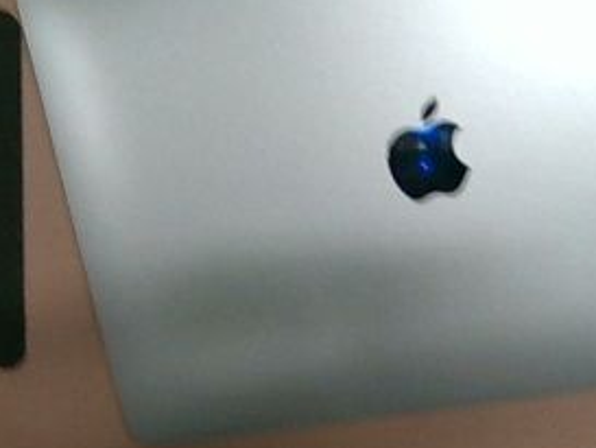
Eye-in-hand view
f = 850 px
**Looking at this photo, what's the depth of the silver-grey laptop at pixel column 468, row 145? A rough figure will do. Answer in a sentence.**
Its depth is about 340 mm.

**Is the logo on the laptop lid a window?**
No, the logo on the lid is an apple with a bite out of it.

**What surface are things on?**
A plain pinkish-brown surface

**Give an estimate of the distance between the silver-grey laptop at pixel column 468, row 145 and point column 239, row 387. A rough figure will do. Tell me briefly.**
Just about 139 mm.

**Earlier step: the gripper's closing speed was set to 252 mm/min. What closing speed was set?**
The closing speed was set to 252 mm/min.

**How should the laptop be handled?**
Gently, without pressing on the lid

